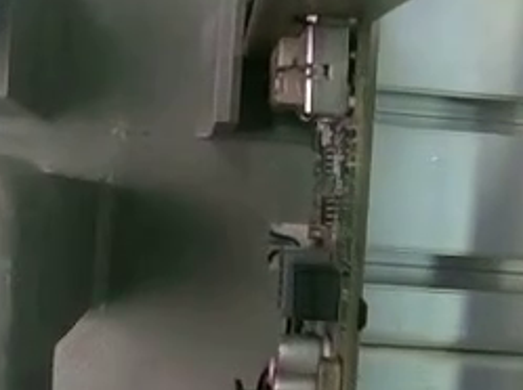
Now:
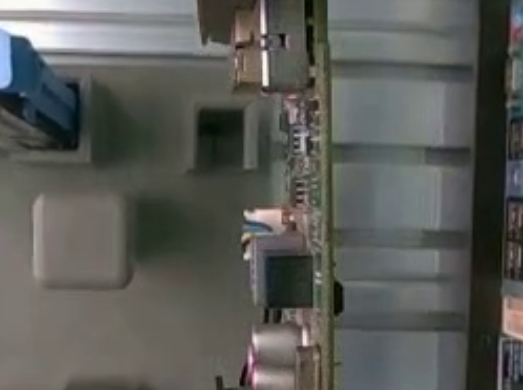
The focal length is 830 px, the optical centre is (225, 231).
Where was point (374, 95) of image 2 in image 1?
out of view
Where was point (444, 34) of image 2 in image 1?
out of view
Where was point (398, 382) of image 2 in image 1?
out of view
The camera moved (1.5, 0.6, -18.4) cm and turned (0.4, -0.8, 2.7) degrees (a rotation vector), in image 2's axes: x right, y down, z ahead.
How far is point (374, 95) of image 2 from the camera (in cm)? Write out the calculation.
Same point in image 1: out of view, so can't triangulate
Depth ≈ 38.9 cm
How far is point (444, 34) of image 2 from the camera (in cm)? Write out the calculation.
Same point in image 1: out of view, so can't triangulate
Depth ≈ 38.9 cm
